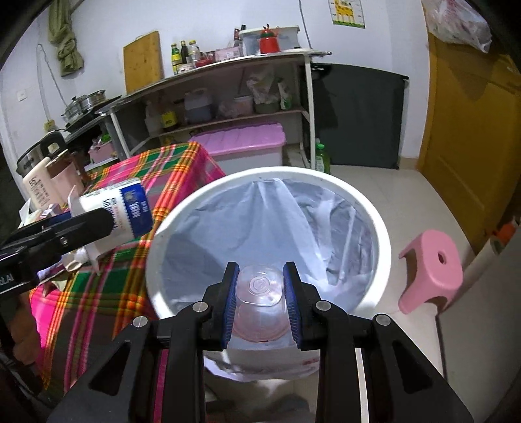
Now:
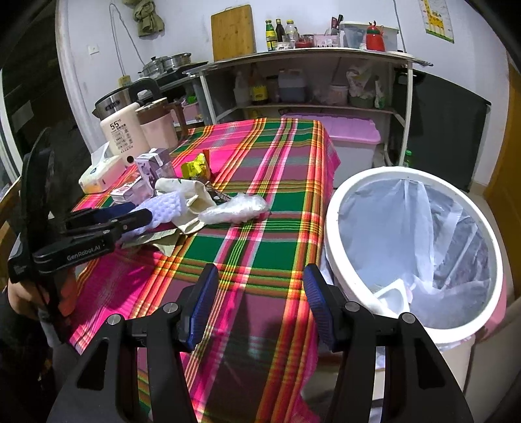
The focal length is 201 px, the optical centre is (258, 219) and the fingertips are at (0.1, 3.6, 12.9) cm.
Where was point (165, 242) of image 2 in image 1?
[60, 279]
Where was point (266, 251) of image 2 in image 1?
[112, 278]
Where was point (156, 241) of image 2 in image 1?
[52, 279]
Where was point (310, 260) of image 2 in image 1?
[137, 283]
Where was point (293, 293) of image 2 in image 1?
[120, 311]
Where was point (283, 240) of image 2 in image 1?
[123, 268]
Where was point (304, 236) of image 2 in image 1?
[135, 262]
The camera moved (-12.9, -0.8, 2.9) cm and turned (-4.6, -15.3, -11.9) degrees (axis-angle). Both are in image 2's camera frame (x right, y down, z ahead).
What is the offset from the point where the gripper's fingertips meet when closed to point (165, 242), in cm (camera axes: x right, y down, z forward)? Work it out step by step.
In image 1: (60, 279)
Lens distortion: too large to triangulate
Depth ≈ 20.7 cm
Right of the camera ≈ -10.5 cm
Down from the camera ≈ 2.6 cm
Offset = (right, down, depth) - fingertips = (-10.5, 2.6, 20.7) - (0.1, 3.6, 12.9) = (-10.6, -1.0, 7.8) cm
Between the fingers? no
